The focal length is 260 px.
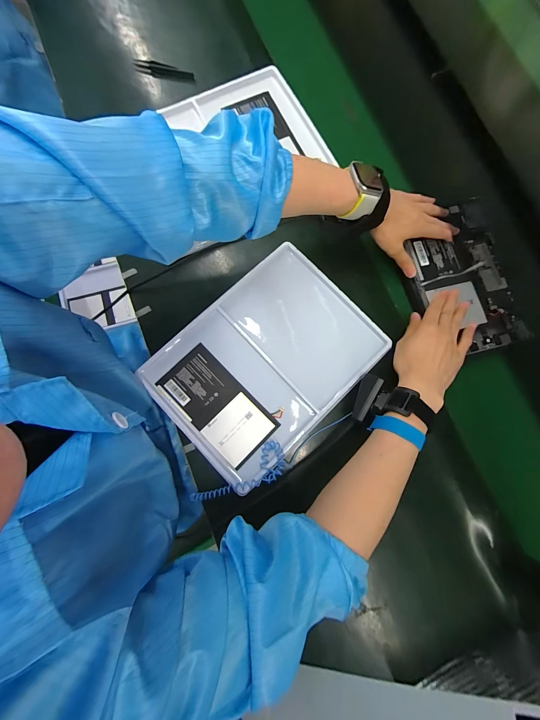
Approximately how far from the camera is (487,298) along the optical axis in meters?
0.426

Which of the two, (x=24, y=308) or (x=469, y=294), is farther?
(x=469, y=294)

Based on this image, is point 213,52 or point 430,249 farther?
point 213,52

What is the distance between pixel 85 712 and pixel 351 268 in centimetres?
52.5

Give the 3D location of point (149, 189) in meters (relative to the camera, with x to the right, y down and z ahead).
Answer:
(-0.095, -0.134, 0.207)

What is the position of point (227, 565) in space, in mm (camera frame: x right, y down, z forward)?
(-37, 180, 229)

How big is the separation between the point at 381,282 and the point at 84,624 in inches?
20.10

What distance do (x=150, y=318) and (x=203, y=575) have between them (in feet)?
1.117

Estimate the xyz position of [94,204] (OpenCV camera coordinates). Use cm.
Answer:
(-13.2, -11.7, 19.7)

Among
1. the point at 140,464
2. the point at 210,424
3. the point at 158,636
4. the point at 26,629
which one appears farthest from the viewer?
the point at 210,424

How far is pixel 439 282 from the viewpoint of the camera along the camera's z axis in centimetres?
42.1

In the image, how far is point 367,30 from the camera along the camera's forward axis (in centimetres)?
66.6

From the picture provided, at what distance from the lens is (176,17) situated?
21.50 inches

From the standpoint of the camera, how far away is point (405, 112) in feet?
1.796

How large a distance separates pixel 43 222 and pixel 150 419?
27.4 centimetres

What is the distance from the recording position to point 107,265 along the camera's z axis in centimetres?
66.5

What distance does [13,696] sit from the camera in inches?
5.25

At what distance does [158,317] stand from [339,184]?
1.026ft

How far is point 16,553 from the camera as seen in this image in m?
0.150

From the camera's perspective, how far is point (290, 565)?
223mm

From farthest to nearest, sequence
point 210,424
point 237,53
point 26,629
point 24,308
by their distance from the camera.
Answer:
1. point 237,53
2. point 210,424
3. point 24,308
4. point 26,629

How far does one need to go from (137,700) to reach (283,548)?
0.408 ft

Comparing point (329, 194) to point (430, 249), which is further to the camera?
point (430, 249)
